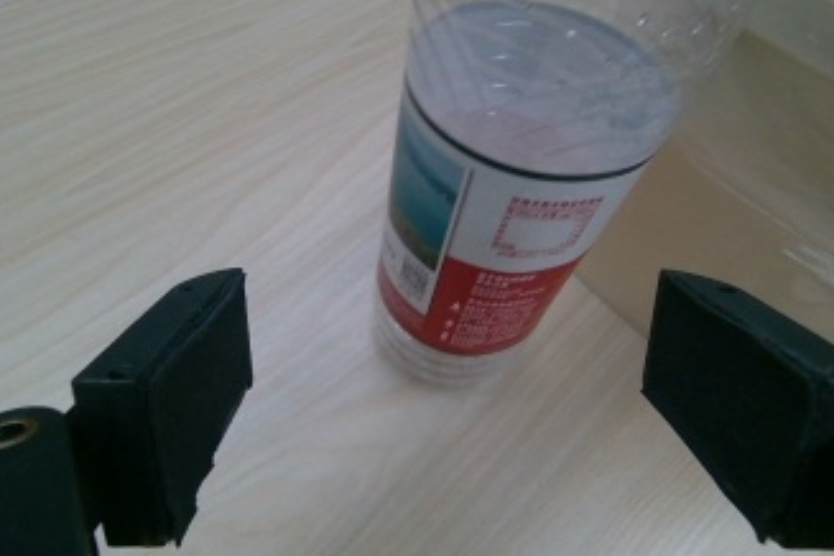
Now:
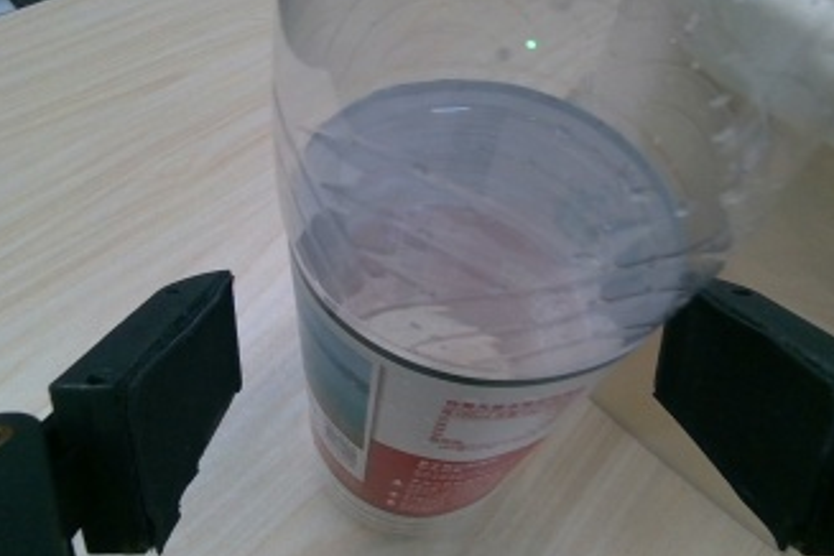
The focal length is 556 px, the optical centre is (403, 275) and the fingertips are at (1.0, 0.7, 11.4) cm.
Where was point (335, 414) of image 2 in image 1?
[416, 241]
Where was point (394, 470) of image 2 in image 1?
[456, 290]
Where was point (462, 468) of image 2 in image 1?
[509, 282]
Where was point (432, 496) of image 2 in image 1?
[480, 322]
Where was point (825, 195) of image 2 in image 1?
[771, 83]
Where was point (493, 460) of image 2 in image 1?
[532, 276]
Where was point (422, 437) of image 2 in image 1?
[486, 243]
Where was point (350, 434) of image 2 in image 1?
[427, 258]
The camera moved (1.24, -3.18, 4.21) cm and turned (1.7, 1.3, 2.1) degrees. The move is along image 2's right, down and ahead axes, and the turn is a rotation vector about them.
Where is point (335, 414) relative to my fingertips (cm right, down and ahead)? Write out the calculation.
Same point in image 1: (416, 241)
Lens distortion: small
Without the rotation = (416, 241) rotated by (-1.7, -1.3, -2.1) degrees = (402, 257)
Parallax in y = 257 − 414 = -157 px
Pixels from centre = 257 − 275 = -18 px
Depth = (focal length × move down − pixels from centre × move ahead) / parallax = (556 × (-3.18) − (-18) × 4.21) / (-157) = (-1768.08 − (-75.78)) / (-157) = -1692.3 / (-157) = 10.8 cm
Right of the camera = (x − centre x) × depth / focal length = (335 − 403) × 10.8 / 556 = -1.3 cm
Down from the camera = (y − centre y) × depth / focal length = (414 − 275) × 10.8 / 556 = 2.7 cm
From the fingertips = (right, down, depth) − fingertips = (-1.3, 2.7, 10.8) − (1.0, 0.7, 11.4) = (-2.3, 2.0, -0.6) cm
Between the fingers? maybe
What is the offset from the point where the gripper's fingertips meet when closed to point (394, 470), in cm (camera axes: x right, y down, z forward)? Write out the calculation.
Same point in image 1: (456, 290)
Lens distortion: small
Without the rotation = (456, 290) rotated by (-1.7, -1.3, -2.1) degrees = (444, 305)
Parallax in y = 305 − 470 = -165 px
Pixels from centre = 305 − 275 = 30 px
Depth = (focal length × move down − pixels from centre × move ahead) / parallax = (556 × (-3.18) − 30 × 4.21) / (-165) = (-1768.08 − 126.3) / (-165) = -1894.38 / (-165) = 11.5 cm
Right of the camera = (x − centre x) × depth / focal length = (394 − 403) × 11.5 / 556 = -0.2 cm
Down from the camera = (y − centre y) × depth / focal length = (470 − 275) × 11.5 / 556 = 4.0 cm
From the fingertips = (right, down, depth) − fingertips = (-0.2, 4.0, 11.5) − (1.0, 0.7, 11.4) = (-1.2, 3.3, 0.1) cm
Between the fingers? no
